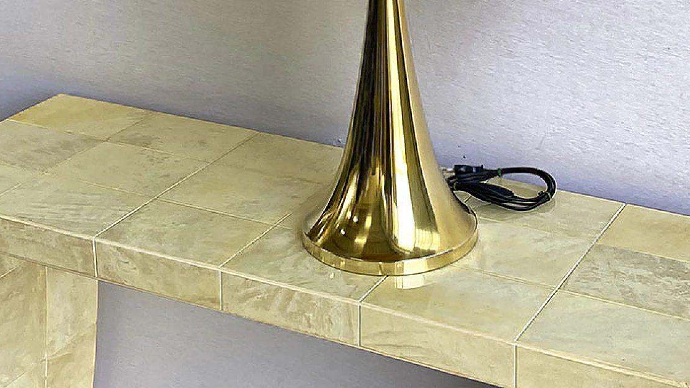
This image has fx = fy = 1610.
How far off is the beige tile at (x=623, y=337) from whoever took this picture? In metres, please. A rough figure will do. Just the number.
1.8
